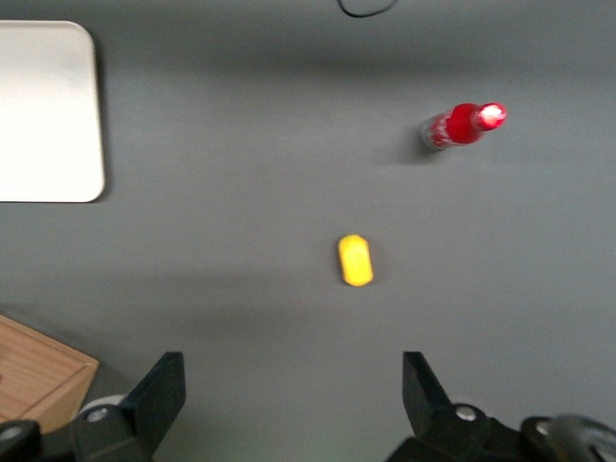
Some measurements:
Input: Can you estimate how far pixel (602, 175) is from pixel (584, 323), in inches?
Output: ~9.7 in
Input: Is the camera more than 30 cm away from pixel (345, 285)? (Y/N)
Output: Y
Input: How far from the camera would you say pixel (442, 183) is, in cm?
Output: ~58.1 cm
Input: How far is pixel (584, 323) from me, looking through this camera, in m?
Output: ~0.615 m
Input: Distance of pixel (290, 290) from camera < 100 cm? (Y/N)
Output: Y
